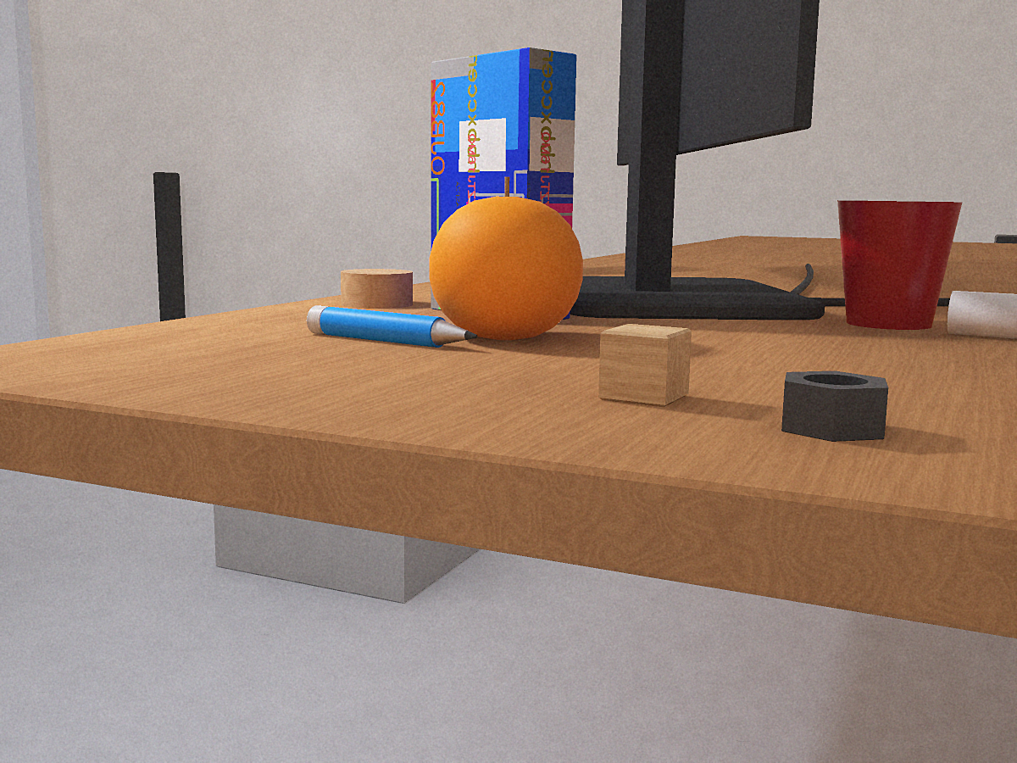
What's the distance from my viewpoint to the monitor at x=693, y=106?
659 millimetres or so.
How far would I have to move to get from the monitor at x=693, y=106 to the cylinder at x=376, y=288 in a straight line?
Close to 239 millimetres.
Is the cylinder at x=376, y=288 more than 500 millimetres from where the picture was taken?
Yep
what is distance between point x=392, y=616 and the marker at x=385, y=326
It's about 1292 millimetres.
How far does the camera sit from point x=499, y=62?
Roughly 604 millimetres.
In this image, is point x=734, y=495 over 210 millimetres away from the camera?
Yep
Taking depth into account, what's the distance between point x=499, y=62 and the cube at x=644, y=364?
I'd say 300 millimetres.
